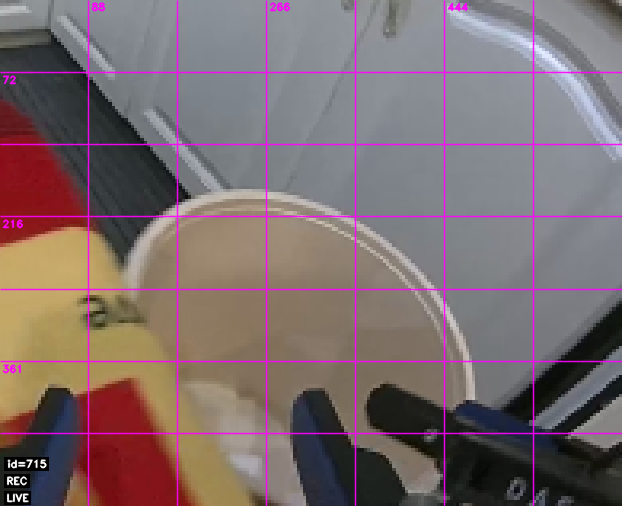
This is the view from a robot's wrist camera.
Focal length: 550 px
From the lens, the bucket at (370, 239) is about 47.0 cm away.
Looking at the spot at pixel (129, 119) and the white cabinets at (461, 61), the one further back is the spot at pixel (129, 119).
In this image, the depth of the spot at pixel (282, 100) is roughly 80.4 cm.
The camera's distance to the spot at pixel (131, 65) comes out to 105.7 cm.
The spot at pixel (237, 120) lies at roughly 88.6 cm from the camera.
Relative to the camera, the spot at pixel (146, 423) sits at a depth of 19.7 cm.
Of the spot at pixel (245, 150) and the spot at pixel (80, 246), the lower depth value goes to the spot at pixel (80, 246).
